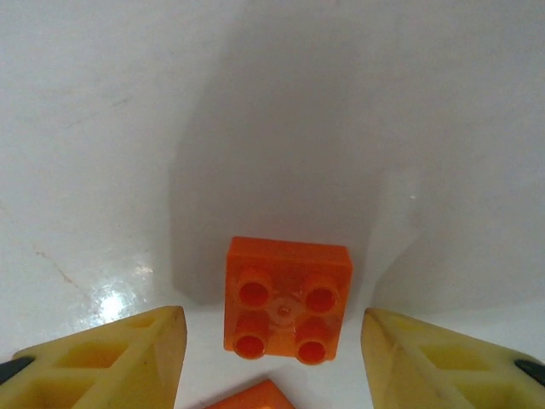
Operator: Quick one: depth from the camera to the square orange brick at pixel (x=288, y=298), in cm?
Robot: 8.5 centimeters
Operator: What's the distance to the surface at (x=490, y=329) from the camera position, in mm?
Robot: 97 millimeters
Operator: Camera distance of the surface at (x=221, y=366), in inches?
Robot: 4.2 inches
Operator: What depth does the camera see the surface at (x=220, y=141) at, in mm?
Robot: 81 millimeters
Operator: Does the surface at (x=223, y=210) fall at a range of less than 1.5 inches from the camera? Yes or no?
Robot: no
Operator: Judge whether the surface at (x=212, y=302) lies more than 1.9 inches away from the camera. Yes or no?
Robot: yes
